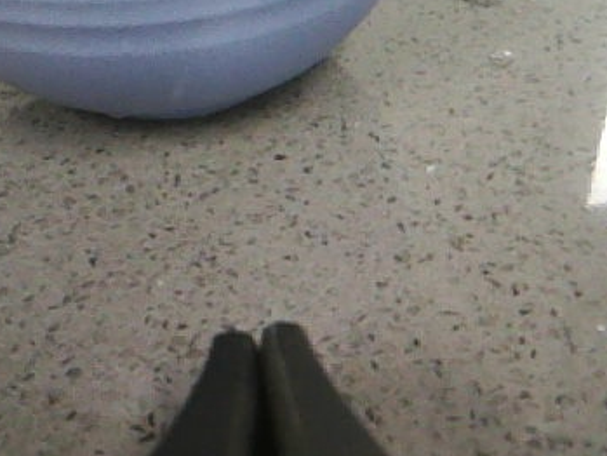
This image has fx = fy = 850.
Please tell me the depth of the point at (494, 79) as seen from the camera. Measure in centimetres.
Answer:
23 centimetres
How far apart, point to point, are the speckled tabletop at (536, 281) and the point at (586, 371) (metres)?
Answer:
0.02 metres
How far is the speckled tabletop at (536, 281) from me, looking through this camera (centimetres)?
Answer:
18 centimetres
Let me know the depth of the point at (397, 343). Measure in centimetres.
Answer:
17 centimetres
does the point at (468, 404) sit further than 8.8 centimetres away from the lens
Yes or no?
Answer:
yes
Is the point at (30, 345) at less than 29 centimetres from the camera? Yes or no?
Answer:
yes
